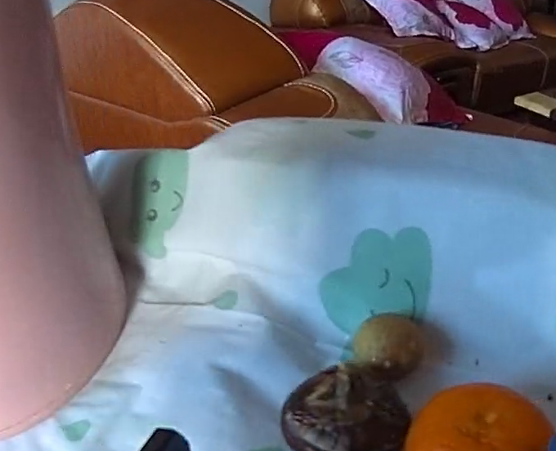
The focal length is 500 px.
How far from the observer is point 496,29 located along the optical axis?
2.361 m

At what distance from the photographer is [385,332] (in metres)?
0.173

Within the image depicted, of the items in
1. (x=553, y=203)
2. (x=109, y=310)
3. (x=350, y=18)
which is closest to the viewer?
(x=553, y=203)

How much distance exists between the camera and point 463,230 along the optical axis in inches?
7.42

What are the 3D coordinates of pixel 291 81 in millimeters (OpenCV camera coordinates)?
(20, -298, 1007)

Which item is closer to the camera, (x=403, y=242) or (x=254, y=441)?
(x=254, y=441)

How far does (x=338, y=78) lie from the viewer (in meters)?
1.075

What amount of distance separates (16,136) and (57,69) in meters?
0.040

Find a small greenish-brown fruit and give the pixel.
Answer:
(388, 344)

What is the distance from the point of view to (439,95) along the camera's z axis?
1.292 metres

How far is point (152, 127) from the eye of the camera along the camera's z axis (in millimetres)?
1067

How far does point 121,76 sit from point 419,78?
2.395 ft

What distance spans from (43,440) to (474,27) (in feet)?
8.476

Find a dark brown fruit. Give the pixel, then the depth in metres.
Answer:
(346, 416), 0.144 metres

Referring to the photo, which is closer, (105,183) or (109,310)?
(109,310)

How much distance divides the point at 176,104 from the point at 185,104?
0.112 ft

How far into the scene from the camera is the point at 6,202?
15.3 centimetres

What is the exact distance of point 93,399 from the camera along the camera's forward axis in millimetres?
183

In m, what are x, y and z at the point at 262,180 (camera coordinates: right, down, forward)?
(-0.007, -0.019, 0.217)
